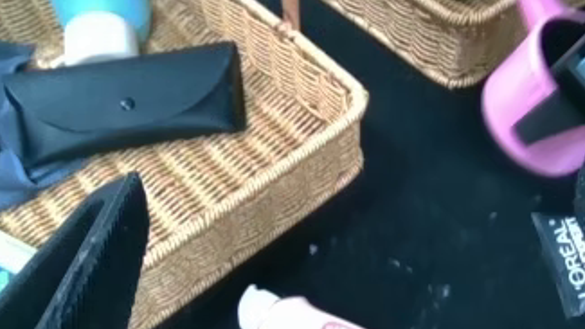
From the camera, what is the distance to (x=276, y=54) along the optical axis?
450 millimetres

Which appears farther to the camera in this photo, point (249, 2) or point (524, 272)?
point (249, 2)

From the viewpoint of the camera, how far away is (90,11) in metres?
0.474

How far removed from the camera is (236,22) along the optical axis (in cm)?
47.4

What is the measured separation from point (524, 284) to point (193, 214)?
0.226m

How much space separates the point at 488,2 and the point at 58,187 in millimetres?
394

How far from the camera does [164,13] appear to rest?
1.783ft

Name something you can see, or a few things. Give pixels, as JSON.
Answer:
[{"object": "black glasses case", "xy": [119, 108]}]

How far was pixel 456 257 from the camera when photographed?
14.86 inches

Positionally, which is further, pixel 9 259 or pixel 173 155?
pixel 173 155

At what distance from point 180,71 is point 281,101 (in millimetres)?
81

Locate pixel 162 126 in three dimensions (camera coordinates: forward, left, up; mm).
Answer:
(430, 94, 27)

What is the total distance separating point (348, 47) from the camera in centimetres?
51.3

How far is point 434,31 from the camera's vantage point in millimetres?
450

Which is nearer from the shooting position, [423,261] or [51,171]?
[423,261]

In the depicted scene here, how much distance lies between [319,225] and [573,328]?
0.570 ft

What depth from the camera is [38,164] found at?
42.5 cm

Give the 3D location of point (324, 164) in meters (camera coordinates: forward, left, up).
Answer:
(0.386, -0.022, 0.000)
